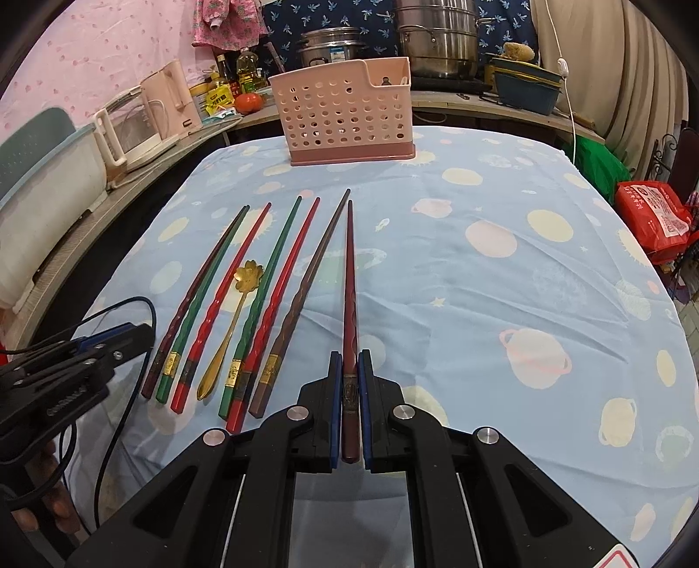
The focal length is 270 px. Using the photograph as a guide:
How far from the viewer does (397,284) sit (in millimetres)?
185

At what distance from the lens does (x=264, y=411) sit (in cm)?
13.8

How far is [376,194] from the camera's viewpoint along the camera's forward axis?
271 millimetres

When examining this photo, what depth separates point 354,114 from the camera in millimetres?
291

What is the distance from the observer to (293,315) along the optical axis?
0.583 ft

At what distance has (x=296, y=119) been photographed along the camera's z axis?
31.1cm

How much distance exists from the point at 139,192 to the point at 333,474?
53.2cm

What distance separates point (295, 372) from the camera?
6.03 inches

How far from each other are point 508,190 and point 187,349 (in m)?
0.350

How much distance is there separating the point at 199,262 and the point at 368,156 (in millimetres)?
254

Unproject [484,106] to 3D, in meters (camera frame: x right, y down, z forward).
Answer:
(0.325, -0.459, 0.484)

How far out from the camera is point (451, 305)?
0.548ft

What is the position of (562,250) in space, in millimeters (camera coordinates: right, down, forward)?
(186, -39, 183)

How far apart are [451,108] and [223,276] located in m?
0.630

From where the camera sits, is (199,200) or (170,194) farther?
(170,194)

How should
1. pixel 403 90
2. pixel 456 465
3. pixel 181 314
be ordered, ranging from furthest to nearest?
pixel 403 90 → pixel 181 314 → pixel 456 465

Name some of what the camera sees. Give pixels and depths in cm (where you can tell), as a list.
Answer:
- gold flower-bowled spoon [248,273]: 20.5 cm
- counter [157,166]: 37.9 cm
- pink perforated utensil basket [345,118]: 29.7 cm
- dark maroon chopstick [349,270]: 19.4 cm
- red bag [655,213]

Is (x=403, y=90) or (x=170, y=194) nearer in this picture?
(x=403, y=90)
